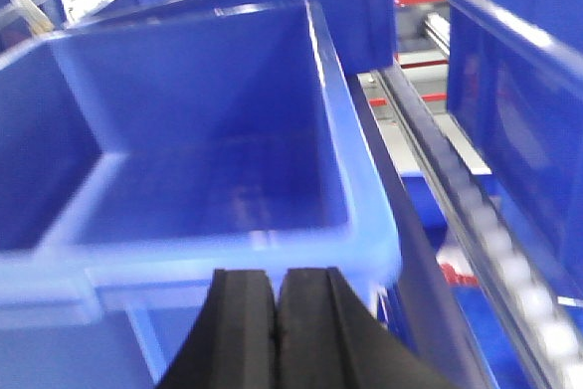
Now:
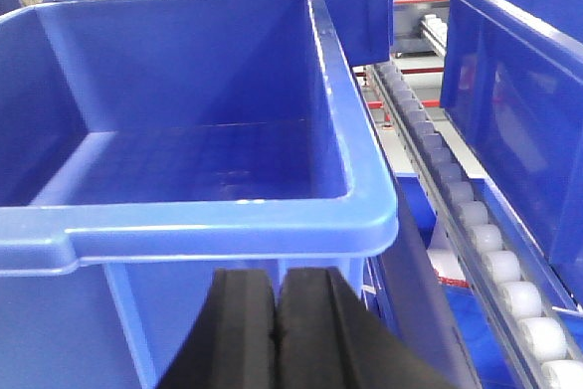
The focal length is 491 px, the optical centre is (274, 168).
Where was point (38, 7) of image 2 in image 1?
[50, 39]
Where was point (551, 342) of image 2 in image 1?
[564, 345]
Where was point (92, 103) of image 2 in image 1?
[104, 127]
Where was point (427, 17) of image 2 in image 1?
[430, 16]
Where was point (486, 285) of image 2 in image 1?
[499, 290]
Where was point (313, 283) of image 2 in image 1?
on the gripper
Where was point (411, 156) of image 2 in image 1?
[418, 159]
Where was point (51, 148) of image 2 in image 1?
[67, 174]
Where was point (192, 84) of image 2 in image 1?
[200, 103]
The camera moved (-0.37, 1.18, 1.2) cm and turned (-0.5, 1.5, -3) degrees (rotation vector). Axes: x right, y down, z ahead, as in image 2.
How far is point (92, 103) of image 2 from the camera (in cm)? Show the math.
Same point in image 1: (104, 127)
Lens distortion: small
Corrected for the turn = (104, 127) rotated by (0.5, -1.5, 3) degrees = (92, 113)
Disparity in y = 113 - 103 = 10 px
Pixels from centre = 113 - 168 = -55 px
Depth = (focal length × move down - pixels from centre × move ahead) / disparity = (491 × 1.18 - (-55) × 1.2) / 10 = (579.38 - (-66)) / 10 = 645.38 / 10 = 64.5 cm
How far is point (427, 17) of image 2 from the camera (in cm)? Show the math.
Same point in image 1: (430, 16)
Lens distortion: small
Corrected for the turn = (430, 16) rotated by (0.5, -1.5, 3) degrees = (424, 21)
Disparity in y = 21 - 17 = 4 px, too small to triangulate
Depth ≈ 122.3 cm
